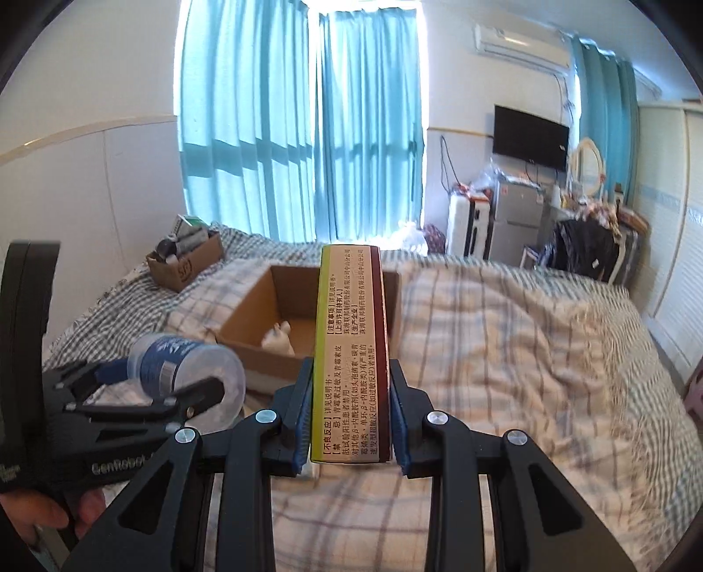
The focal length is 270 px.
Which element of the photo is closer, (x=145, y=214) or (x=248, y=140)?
(x=145, y=214)

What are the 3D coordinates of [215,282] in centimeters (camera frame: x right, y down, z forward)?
(-31.9, -3.1, 58.3)

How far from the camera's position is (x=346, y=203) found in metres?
2.441

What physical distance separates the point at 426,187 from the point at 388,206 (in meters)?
0.407

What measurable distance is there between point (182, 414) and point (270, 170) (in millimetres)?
1694

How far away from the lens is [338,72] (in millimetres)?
1811

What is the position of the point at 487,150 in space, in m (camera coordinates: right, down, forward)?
(1.126, -1.197, 1.813)

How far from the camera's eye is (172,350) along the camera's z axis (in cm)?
14.8

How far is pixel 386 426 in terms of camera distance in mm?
86

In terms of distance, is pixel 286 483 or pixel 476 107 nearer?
pixel 286 483

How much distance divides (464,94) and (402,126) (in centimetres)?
63.1

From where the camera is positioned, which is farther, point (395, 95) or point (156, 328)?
point (395, 95)

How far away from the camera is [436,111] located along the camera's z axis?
69.96 inches

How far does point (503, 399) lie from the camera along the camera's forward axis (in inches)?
12.21

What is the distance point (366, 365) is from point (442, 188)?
234.6 centimetres

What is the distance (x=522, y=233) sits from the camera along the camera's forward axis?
5.666 ft

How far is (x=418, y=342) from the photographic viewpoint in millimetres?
445

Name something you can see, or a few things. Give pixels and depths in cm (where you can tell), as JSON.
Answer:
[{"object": "white wall", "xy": [88, 79]}, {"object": "television", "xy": [530, 137], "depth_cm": 158.1}, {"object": "bed", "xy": [505, 335], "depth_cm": 41.1}]
